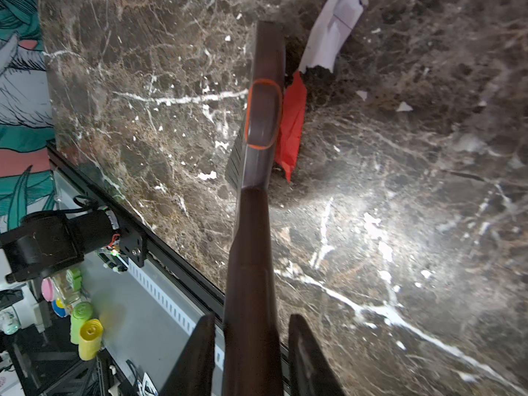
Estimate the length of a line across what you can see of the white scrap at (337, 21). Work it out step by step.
True size ≈ 2.6 cm
Endpoints: (320, 13), (352, 28)
Size in pixels = √((352 − 320)² + (28 − 13)²) = 35 px
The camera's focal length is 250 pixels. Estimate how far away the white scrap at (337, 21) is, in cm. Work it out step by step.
Depth = focal length × true size ÷ size in pixels = 250 × 2.6 ÷ 35 = 18.6 cm
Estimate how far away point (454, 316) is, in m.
0.175
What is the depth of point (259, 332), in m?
0.084
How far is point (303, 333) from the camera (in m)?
0.077
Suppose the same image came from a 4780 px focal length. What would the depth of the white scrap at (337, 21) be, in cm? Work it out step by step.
Depth = focal length × true size ÷ size in pixels = 4780 × 2.6 ÷ 35 = 355.1 cm
